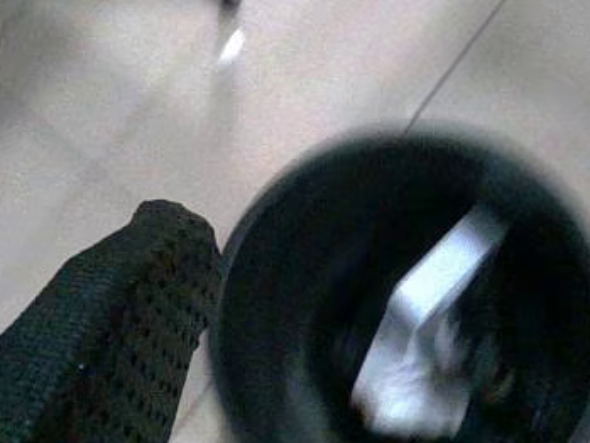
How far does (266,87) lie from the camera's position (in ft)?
2.56

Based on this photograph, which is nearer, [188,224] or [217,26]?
[188,224]

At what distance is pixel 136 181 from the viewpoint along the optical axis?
0.81 m

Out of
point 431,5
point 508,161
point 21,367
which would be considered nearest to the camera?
point 21,367

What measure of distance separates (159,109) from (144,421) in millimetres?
771

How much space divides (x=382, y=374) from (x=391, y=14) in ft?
1.32

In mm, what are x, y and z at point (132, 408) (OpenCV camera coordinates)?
(-18, 21, 79)

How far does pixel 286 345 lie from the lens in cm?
56.3

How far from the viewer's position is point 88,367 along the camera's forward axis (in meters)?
0.07

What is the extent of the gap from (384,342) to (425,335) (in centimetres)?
3.9

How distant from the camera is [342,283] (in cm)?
60.9

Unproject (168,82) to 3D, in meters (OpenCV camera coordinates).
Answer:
(-0.151, -0.169, 0.830)

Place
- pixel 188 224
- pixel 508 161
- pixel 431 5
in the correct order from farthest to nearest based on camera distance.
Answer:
pixel 431 5 → pixel 508 161 → pixel 188 224

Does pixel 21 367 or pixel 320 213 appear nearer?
pixel 21 367

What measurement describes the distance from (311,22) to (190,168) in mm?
220

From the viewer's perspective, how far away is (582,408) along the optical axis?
1.222 ft

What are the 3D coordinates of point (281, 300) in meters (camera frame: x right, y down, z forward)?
(-0.009, 0.062, 0.546)

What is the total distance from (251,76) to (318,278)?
1.020 ft

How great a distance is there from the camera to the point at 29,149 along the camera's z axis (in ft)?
2.90

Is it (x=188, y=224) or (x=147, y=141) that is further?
(x=147, y=141)

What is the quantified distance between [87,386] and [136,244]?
0.02 m

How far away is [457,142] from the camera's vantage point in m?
0.42

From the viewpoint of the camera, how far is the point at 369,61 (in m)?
0.75
